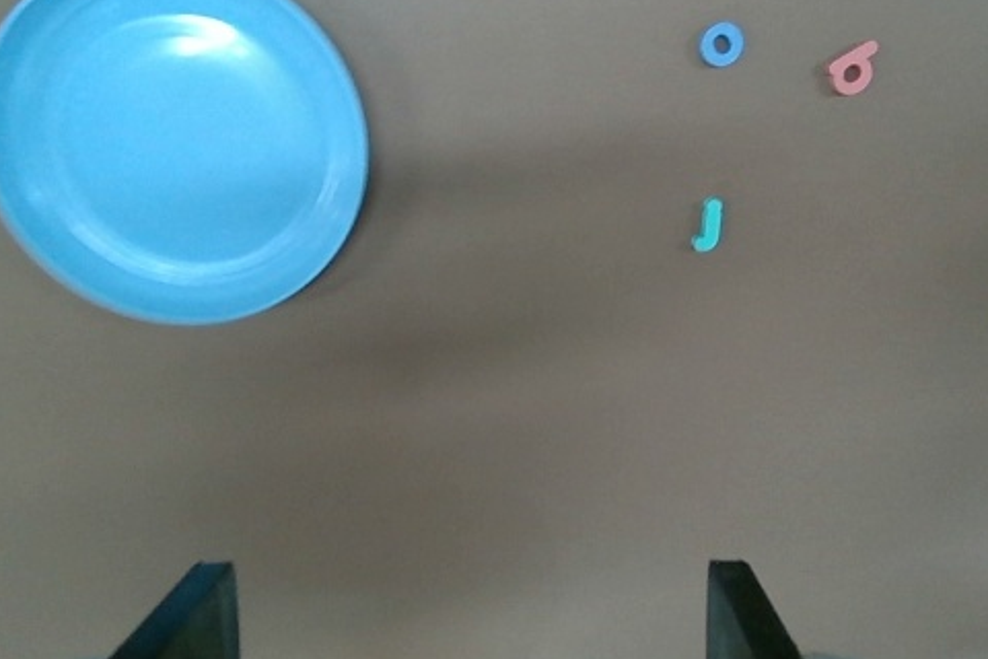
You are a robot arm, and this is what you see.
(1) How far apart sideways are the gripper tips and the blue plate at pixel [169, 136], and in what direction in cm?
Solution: 18.5cm left
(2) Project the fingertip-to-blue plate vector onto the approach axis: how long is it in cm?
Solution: 28.3cm
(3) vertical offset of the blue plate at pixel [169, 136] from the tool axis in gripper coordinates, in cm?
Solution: 11.5cm up
